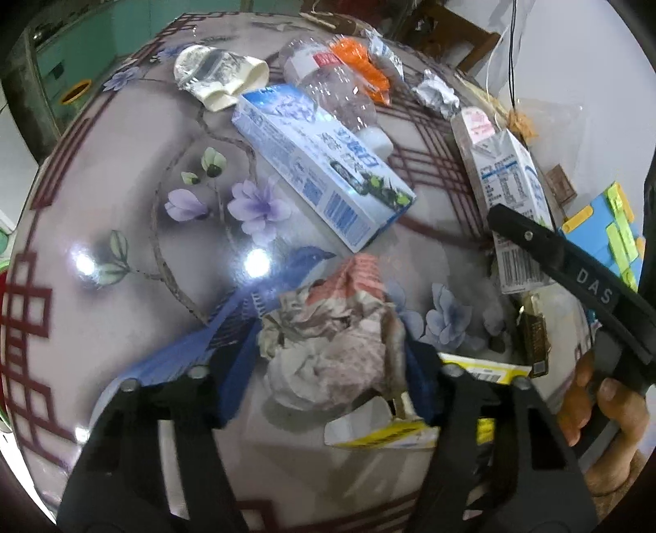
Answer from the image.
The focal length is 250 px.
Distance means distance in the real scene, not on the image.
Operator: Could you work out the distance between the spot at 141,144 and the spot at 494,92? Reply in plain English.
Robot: The segment joining the spot at 141,144 and the spot at 494,92 has a length of 87.3 cm.
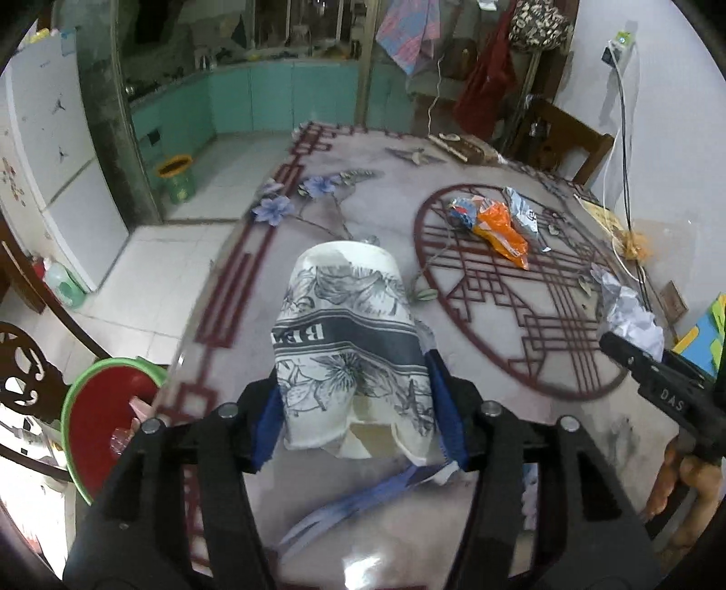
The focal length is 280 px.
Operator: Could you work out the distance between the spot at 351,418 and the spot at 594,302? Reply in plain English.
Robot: The segment joining the spot at 351,418 and the spot at 594,302 has a length of 43.8 cm.
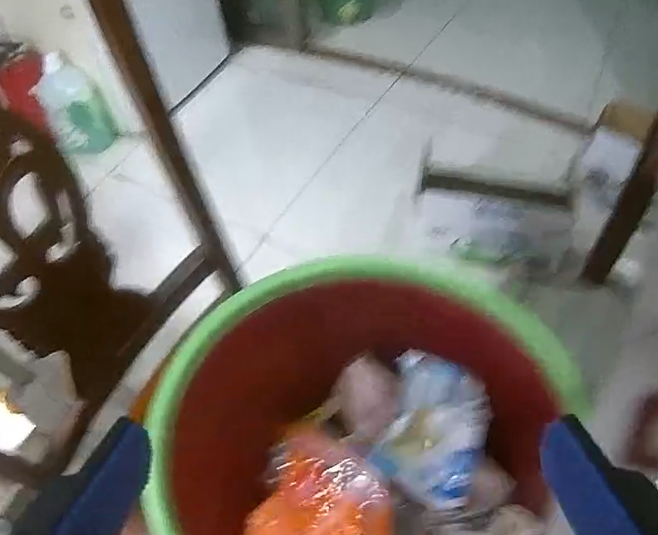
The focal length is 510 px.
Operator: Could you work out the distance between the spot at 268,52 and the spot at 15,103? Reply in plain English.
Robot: The segment joining the spot at 268,52 and the spot at 15,103 has a length of 91.2 cm.
